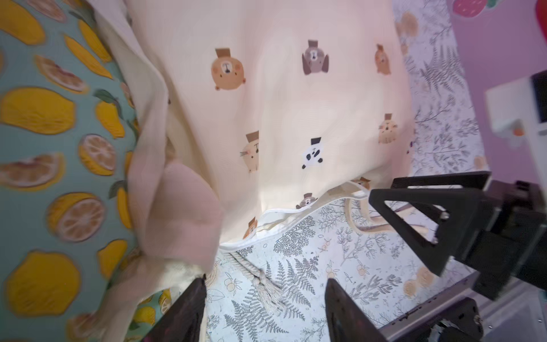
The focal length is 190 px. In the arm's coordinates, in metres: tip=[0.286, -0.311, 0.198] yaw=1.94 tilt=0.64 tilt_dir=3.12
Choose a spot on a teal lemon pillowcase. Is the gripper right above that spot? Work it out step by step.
Teal lemon pillowcase: at (44, 148)
Where the gripper would land: (241, 242)
Offset right in the picture ≈ -0.095 m
Offset up in the picture ≈ 0.059 m
Picture right, in the arm's axes = (cos(yaw), sin(yaw)) = (cos(1.94), sin(1.94)) = (-0.361, 0.933)
Picture up, in the arm's axes = (-sin(yaw), cos(yaw)) = (-0.933, -0.361)
Move = offset right · picture right + offset up · picture up = -0.095 · (-0.361, 0.933) + 0.059 · (-0.933, -0.361) = (-0.021, -0.110) m
Target = tip + move = (0.286, -0.311) + (-0.021, -0.110) = (0.265, -0.421) m
Distance to move = √((-0.021)² + (-0.110)²) = 0.112 m
Lined up (within 0.02 m)? 0.112 ≥ 0.02, so no
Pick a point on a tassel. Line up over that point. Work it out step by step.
Tassel: at (263, 281)
Where the gripper would land: (241, 242)
Offset right in the picture ≈ 0.042 m
Offset up in the picture ≈ -0.064 m
Picture right, in the arm's axes = (cos(yaw), sin(yaw)) = (cos(1.94), sin(1.94)) = (-0.361, 0.933)
Picture up, in the arm's axes = (-sin(yaw), cos(yaw)) = (-0.933, -0.361)
Move = offset right · picture right + offset up · picture up = 0.042 · (-0.361, 0.933) + (-0.064) · (-0.933, -0.361) = (0.045, 0.062) m
Target = tip + move = (0.286, -0.311) + (0.045, 0.062) = (0.331, -0.249) m
Distance to move = √(0.045² + 0.062²) = 0.077 m
Lined up before moving (within 0.02 m)? 0.077 ≥ 0.02, so no
